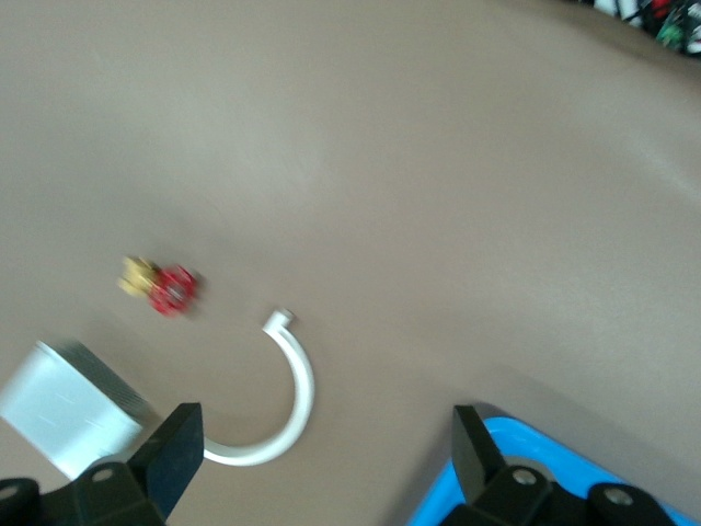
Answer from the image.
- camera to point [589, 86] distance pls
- Somewhere near 41.8 centimetres.
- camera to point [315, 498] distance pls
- Somewhere near 47.0 centimetres.
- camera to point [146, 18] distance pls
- Somewhere near 45.2 centimetres.
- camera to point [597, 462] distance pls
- Somewhere near 44.0 centimetres.
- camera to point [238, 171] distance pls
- Somewhere near 45.4 centimetres.
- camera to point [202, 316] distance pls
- Somewhere near 46.8 centimetres.
